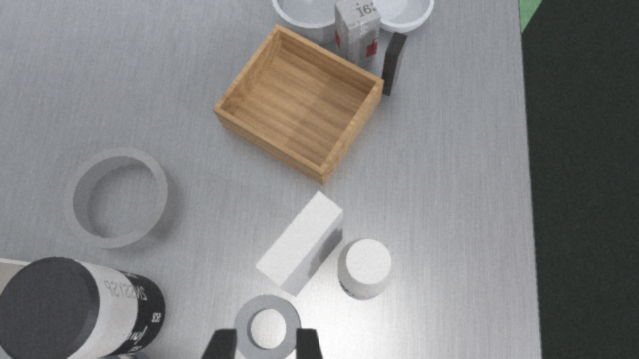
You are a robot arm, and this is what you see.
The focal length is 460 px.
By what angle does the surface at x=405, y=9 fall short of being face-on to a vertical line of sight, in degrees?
0 degrees.
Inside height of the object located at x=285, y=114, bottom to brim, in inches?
1.3in.
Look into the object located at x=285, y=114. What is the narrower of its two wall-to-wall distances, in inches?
3.7in.
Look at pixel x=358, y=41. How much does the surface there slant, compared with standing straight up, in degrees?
0 degrees.
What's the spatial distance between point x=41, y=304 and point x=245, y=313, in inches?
5.8in.
